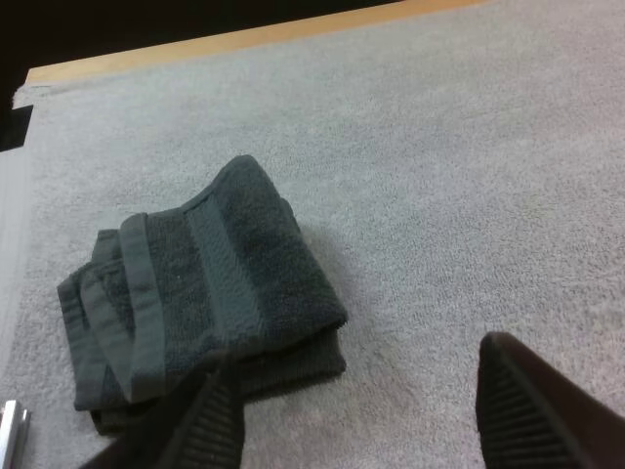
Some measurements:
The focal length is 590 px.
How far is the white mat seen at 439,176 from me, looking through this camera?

458 millimeters.

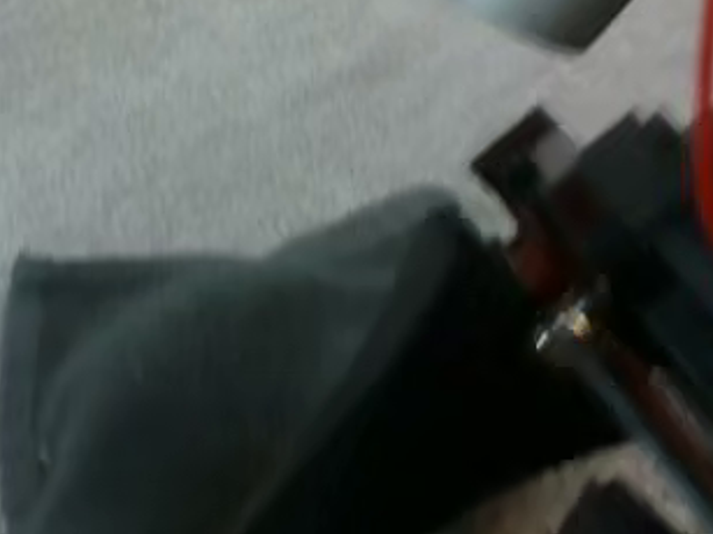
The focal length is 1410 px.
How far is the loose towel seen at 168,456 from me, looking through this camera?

359 millimeters.

